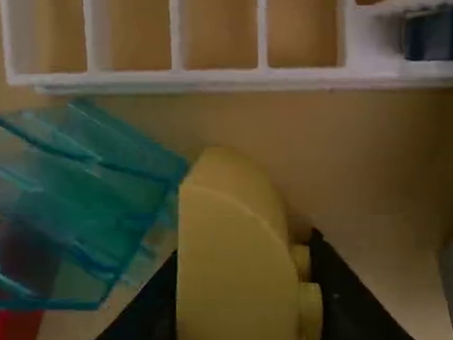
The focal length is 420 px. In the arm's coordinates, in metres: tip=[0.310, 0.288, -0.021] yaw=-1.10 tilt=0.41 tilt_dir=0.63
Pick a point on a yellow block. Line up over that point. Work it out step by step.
Yellow block: pixel (235, 279)
Where the gripper would land: (251, 268)
Error right in the picture ≈ -0.001 m
Error up in the picture ≈ 0.009 m, after correcting for the viewing angle (in raw pixels, the point is below the landing spot)
Picture right, in the arm's axes = (cos(yaw), sin(yaw)) = (cos(-1.10), sin(-1.10)) = (0.454, -0.891)
Picture up, in the arm's axes = (-sin(yaw), cos(yaw)) = (0.891, 0.454)
Move = error right × picture right + error up × picture up = -0.001 × (0.454, -0.891) + 0.009 × (0.891, 0.454) = (0.008, 0.005) m
Goal = tip + move = (0.310, 0.288) + (0.008, 0.005) = (0.318, 0.293) m
Length of the move = √(0.008² + 0.005²) = 0.009 m
Lined up to begin with (within 0.02 m)? 0.009 < 0.02, so yes
